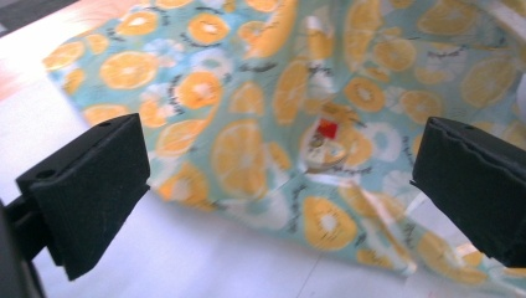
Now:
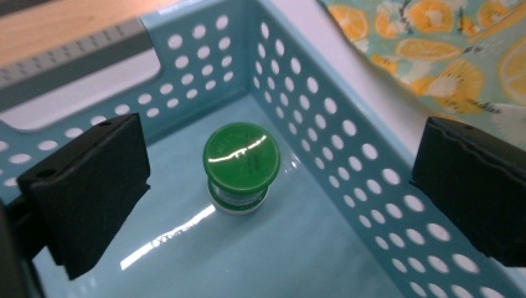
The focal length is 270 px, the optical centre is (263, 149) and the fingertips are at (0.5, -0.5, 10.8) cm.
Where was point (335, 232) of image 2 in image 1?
out of view
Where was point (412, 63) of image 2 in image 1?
[163, 162]
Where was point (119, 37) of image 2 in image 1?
out of view
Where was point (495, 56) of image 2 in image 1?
[207, 155]
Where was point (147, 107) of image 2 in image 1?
out of view
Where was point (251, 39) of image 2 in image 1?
out of view
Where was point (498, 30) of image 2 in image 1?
[204, 129]
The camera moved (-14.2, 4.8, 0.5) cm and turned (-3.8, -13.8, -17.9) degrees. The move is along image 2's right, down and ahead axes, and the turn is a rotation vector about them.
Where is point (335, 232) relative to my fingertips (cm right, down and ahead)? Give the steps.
Same point in image 1: out of view, so can't triangulate
Depth by eye ~ 17.9 cm
Right of the camera = (x - centre x) * depth / focal length = (335 - 263) * 17.9 / 270 = 4.8 cm
Down from the camera = (y - centre y) * depth / focal length = (232 - 149) * 17.9 / 270 = 5.5 cm
Offset = (right, down, depth) - fingertips = (4.8, 5.5, 17.9) - (0.5, -0.5, 10.8) = (4.3, 6.0, 7.1) cm
Between the fingers? no
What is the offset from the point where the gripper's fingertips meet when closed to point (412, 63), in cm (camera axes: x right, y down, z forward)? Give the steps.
Same point in image 1: (163, 162)
Lens distortion: small
With the camera's turn undone = (163, 162) rotated by (3.8, 13.8, 17.9) degrees = (235, 124)
Disparity in x = 235 - 412 = -177 px
Pixels from centre = 235 - 263 = -28 px
Depth = (focal length * move right - pixels from centre * move ahead) / disparity = (270 * (-14.2) - (-28) * 0.5) / (-177) = (-3834 - (-14)) / (-177) = -3820 / (-177) = 21.6 cm
Right of the camera ~ 12.1 cm
Down from the camera ~ -6.9 cm
Offset = (right, down, depth) - fingertips = (12.1, -6.9, 21.6) - (0.5, -0.5, 10.8) = (11.6, -6.4, 10.8) cm
Between the fingers? no
